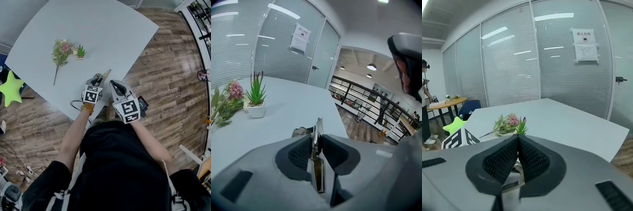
In this picture, how far from the camera is the point at (556, 99)?
=> 118.7 cm
Distance of the point at (499, 61) relative to the point at (559, 73)?
=> 98.1 cm
Looking at this photo, what's the depth of the point at (560, 65)?
=> 101.0 cm
Compare the depth of the point at (477, 58) and the point at (515, 45); which is closer to the camera?
=> the point at (515, 45)
Please report the distance between the lens and the point at (559, 73).
=> 105.1 cm
